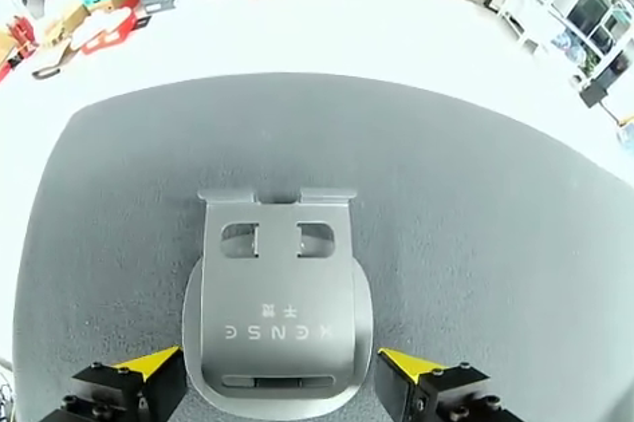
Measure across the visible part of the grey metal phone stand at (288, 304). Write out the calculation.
Real size ≈ 8.3 cm
Edges: (184, 304), (370, 304)
Size in pixels = 370 - 184 = 186 px
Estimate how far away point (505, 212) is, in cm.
13.0
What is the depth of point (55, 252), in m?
0.12
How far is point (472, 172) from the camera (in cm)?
13.5
